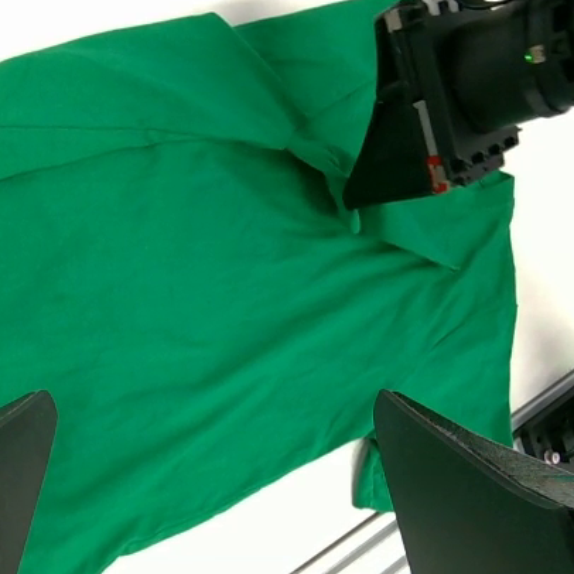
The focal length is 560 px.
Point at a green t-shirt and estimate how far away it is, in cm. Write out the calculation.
Position in the image: (103, 222)
Edges: (65, 45), (184, 529)
Apparent size = √((184 − 65)² + (529 − 45)²) = 498 px
Actual size ≈ 31.2 cm
Distance from the camera = focal length × actual size ÷ apparent size = 560 × 31.2 ÷ 498 = 35.1 cm
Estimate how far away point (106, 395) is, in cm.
34.1
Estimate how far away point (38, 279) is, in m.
0.324
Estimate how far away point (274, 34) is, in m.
0.404
